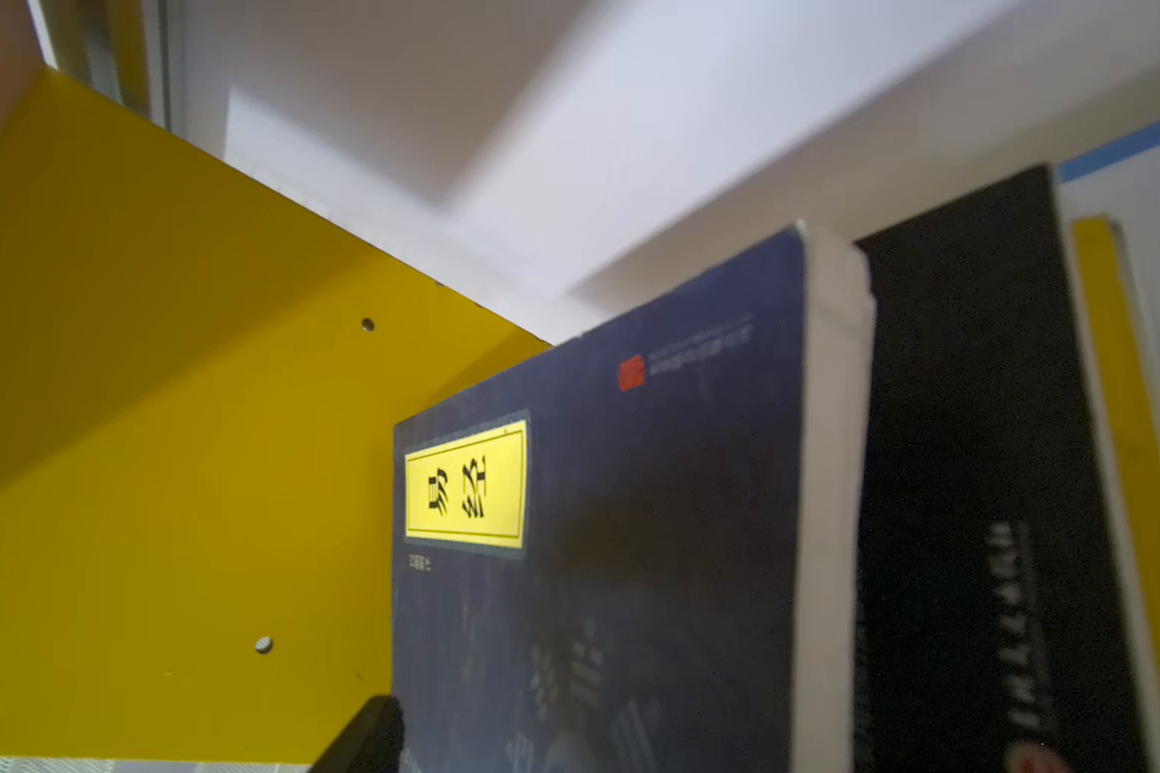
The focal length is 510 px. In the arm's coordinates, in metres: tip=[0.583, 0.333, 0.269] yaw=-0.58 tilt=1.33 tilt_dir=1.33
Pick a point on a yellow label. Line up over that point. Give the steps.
Yellow label: at (464, 475)
Where the gripper would land: (544, 717)
Error right in the image: about -0.024 m
Error up in the image: about 0.060 m
Image right, in the arm's axes = (cos(yaw), sin(yaw)) = (cos(-0.58), sin(-0.58)) = (0.836, -0.548)
Image up, in the arm's axes = (-sin(yaw), cos(yaw)) = (0.548, 0.836)
Move = error right * image right + error up * image up = -0.024 * (0.836, -0.548) + 0.060 * (0.548, 0.836) = (0.013, 0.063) m
New position = tip + move = (0.583, 0.333) + (0.013, 0.063) = (0.596, 0.396) m
Length of the move = sqrt(0.013^2 + 0.063^2) = 0.064 m
Lined up before moving (within 0.02 m)? 0.064 >= 0.02, so no
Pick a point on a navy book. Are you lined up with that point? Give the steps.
Navy book: at (625, 494)
Where the gripper would land: (544, 717)
Error right in the image: about 0.038 m
Error up in the image: about 0.022 m
Image right, in the arm's axes = (cos(yaw), sin(yaw)) = (cos(-0.58), sin(-0.58)) = (0.836, -0.548)
Image up, in the arm's axes = (-sin(yaw), cos(yaw)) = (0.548, 0.836)
Move = error right * image right + error up * image up = 0.038 * (0.836, -0.548) + 0.022 * (0.548, 0.836) = (0.044, -0.002) m
New position = tip + move = (0.583, 0.333) + (0.044, -0.002) = (0.627, 0.331) m
Length of the move = sqrt(0.044^2 + (-0.002)^2) = 0.044 m
Lined up (within 0.02 m)? 0.044 >= 0.02, so no
